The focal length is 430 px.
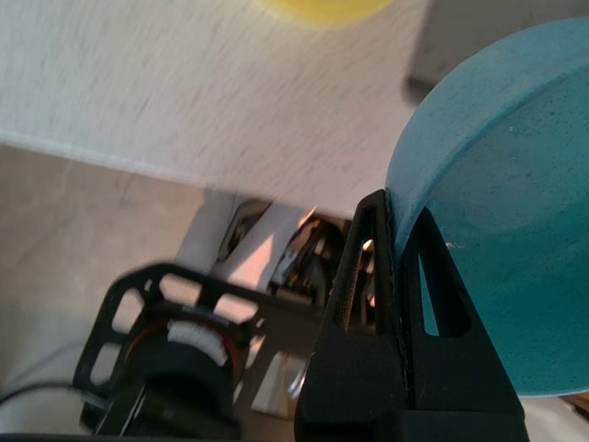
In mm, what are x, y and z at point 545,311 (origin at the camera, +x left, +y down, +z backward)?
(-93, 34, -149)

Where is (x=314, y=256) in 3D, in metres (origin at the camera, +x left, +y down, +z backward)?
(-0.049, 0.083, -1.019)

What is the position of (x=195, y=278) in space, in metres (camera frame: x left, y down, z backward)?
(0.085, 0.050, -0.384)

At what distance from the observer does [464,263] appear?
164 millimetres

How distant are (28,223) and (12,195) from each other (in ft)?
0.252

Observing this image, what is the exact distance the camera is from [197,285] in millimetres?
383

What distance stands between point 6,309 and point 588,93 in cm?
143.5

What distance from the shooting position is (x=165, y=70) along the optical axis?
0.308 metres

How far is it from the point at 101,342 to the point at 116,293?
0.133ft

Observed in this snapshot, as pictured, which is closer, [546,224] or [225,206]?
[546,224]

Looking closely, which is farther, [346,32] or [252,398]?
[252,398]

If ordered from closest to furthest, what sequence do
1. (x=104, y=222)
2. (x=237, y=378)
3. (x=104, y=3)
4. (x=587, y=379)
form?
(x=587, y=379) → (x=104, y=3) → (x=237, y=378) → (x=104, y=222)

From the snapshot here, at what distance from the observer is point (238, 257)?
1.047 m

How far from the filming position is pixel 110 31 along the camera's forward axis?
29.7 centimetres

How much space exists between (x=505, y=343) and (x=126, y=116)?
0.927 ft

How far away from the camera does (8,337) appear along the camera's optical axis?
126.6 cm

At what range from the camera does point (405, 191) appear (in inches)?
4.11

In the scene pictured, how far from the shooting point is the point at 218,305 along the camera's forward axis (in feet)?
1.267

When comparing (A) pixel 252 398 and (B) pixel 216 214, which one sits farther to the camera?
(B) pixel 216 214

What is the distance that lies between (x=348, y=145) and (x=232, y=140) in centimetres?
8.7

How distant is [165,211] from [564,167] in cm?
113.2

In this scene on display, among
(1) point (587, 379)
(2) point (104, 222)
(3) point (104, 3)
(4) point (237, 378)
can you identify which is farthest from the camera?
(2) point (104, 222)

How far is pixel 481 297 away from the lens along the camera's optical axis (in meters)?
0.160
